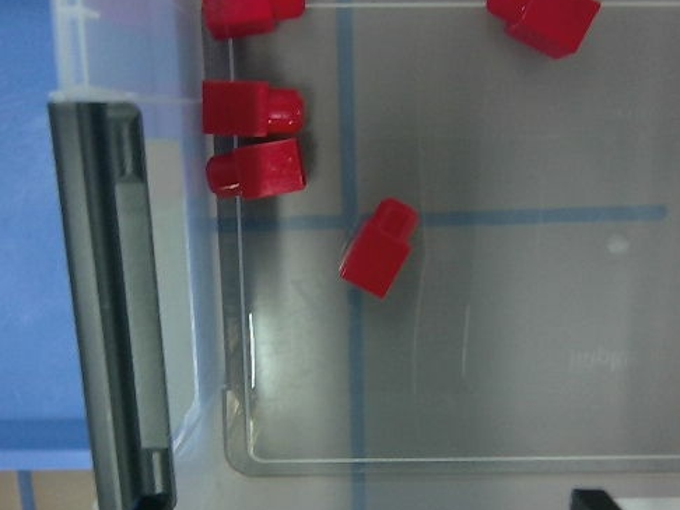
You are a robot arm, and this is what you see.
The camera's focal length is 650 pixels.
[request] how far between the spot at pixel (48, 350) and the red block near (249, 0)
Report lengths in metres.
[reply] 0.262 metres
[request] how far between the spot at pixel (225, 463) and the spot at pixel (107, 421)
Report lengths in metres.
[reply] 0.201 metres
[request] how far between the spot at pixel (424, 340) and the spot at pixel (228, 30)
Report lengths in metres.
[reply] 0.230 metres
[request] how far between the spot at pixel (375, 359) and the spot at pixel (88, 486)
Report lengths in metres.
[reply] 0.224 metres
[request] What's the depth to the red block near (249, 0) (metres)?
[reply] 0.357 metres
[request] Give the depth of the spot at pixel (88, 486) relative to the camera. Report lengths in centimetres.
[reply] 45.2 centimetres
